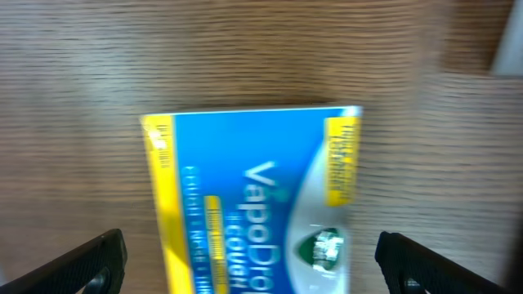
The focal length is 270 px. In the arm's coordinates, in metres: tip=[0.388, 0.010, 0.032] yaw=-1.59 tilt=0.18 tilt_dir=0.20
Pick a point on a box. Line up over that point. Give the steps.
Box: pixel (253, 167)
Spot straight below the gripper: (259, 228)
Error right in the picture ≈ -0.002 m
Error up in the picture ≈ 0.025 m
Picture right, in the arm's axes = (cos(yaw), sin(yaw)) = (cos(-1.59), sin(-1.59)) = (-0.019, -1.000)
Picture up, in the arm's axes = (-sin(yaw), cos(yaw)) = (1.000, -0.019)
Move = error right * picture right + error up * picture up = -0.002 * (-0.019, -1.000) + 0.025 * (1.000, -0.019) = (0.025, 0.002) m
Target = tip + move = (0.388, 0.010) + (0.025, 0.002) = (0.413, 0.012) m
Length of the move = sqrt(0.025^2 + 0.002^2) = 0.025 m
Lined up before moving (within 0.02 m)? 0.025 >= 0.02, so no
